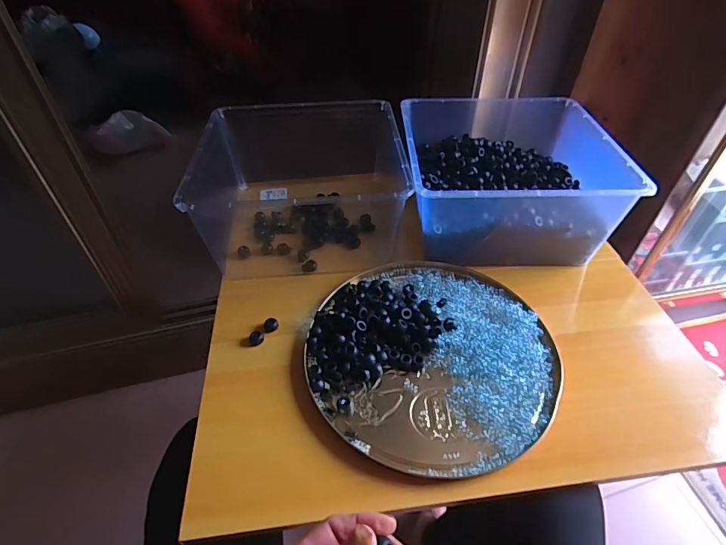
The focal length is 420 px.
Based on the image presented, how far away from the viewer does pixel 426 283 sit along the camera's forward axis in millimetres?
585

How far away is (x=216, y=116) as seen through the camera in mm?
680

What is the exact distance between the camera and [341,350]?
500 millimetres

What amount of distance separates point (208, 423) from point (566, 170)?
65.4 cm

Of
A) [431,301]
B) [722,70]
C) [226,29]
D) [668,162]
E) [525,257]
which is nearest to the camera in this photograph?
[431,301]

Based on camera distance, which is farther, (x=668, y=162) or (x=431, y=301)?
(x=668, y=162)

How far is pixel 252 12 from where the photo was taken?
203.1 centimetres

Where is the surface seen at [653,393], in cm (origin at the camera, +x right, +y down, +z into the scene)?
(34.3, 14.3, 49.8)

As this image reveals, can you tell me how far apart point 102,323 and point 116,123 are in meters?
0.838

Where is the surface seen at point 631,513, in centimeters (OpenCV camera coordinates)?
(52.6, 47.1, 82.5)

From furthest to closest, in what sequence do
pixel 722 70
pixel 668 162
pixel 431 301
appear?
1. pixel 668 162
2. pixel 722 70
3. pixel 431 301

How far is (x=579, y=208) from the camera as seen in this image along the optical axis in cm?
61.0

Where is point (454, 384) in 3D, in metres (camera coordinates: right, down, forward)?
(0.105, 0.128, 0.480)

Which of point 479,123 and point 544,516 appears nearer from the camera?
point 544,516

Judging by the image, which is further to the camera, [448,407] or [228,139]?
[228,139]

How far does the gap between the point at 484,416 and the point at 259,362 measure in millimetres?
270

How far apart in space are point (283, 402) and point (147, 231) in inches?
32.15

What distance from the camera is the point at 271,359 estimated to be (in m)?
0.521

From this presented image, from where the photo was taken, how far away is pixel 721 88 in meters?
0.687

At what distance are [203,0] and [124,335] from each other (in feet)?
4.934

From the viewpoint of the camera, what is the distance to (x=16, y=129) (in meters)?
0.724

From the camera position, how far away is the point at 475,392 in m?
0.472

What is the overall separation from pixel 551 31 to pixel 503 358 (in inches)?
21.65
